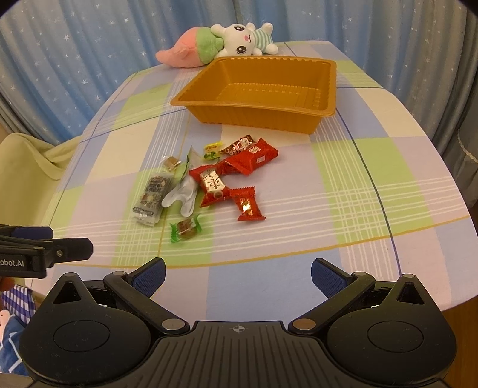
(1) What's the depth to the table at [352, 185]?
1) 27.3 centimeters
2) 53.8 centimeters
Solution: 1)
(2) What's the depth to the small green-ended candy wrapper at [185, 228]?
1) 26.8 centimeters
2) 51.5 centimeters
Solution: 1)
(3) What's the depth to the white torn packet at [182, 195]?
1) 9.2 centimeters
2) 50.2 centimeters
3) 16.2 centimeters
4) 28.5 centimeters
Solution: 4)
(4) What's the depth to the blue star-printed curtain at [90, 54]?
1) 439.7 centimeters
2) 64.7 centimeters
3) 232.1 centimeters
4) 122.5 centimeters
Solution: 2)
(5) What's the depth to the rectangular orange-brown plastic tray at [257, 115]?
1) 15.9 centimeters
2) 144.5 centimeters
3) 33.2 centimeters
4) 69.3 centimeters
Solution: 3)
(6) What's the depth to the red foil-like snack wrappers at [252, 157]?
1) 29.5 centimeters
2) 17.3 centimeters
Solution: 1)
